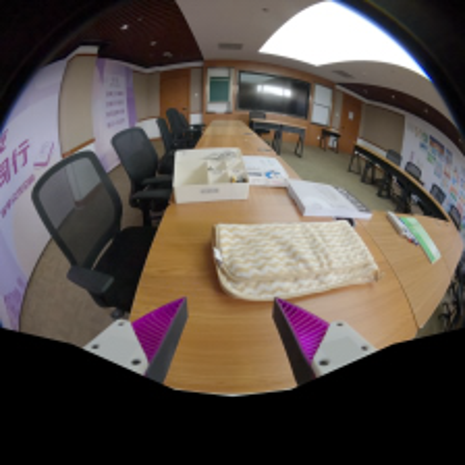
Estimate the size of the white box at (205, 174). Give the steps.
Physical size ≈ 21.9 cm
Edge pixels: (174, 176), (245, 172)
Apparent size = sqrt((245 - 174)^2 + (176 - 172)^2) = 71 px
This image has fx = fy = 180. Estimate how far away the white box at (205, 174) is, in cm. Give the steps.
Distance = focal length * physical size / apparent size = 180 * 21.9 / 71 = 55.5 cm
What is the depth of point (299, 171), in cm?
303.6
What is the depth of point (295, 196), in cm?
53.5
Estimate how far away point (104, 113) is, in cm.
208.0
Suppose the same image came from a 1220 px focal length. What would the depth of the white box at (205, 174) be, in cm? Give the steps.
Distance = focal length * physical size / apparent size = 1220 * 21.9 / 71 = 376.3 cm
